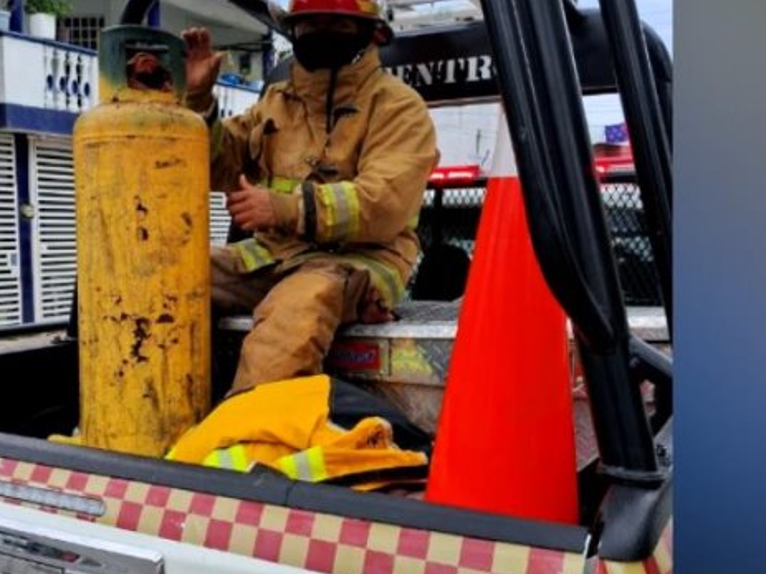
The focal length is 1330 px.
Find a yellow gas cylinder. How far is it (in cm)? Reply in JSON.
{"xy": [143, 247], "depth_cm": 312.2}
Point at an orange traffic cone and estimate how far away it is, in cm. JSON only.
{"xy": [508, 374], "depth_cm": 276.5}
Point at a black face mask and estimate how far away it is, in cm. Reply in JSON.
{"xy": [330, 48], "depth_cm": 387.2}
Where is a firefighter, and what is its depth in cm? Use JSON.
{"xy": [315, 177], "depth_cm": 385.0}
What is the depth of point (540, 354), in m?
2.785
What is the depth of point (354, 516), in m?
2.351
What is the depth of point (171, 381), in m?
3.180
